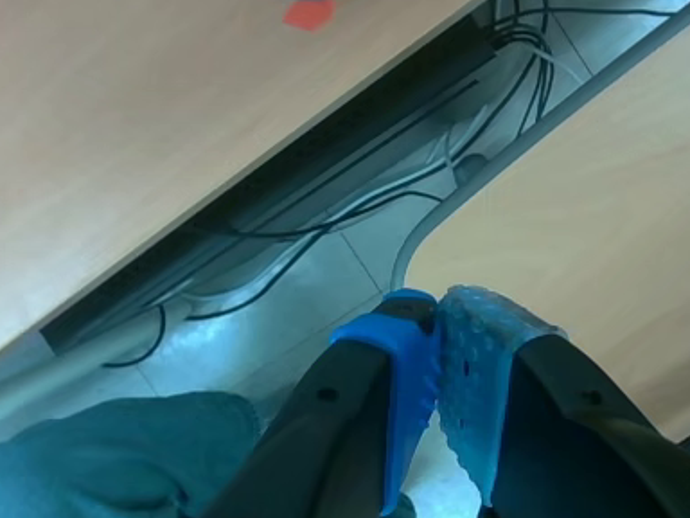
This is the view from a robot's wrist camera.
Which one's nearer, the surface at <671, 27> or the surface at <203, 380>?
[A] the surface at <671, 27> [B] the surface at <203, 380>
[A] the surface at <671, 27>
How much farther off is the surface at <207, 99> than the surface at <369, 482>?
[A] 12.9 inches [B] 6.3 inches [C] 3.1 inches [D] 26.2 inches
[A] 12.9 inches
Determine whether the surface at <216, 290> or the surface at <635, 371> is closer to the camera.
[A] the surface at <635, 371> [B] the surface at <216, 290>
[A] the surface at <635, 371>
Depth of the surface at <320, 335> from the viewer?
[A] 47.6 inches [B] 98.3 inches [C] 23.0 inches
[A] 47.6 inches
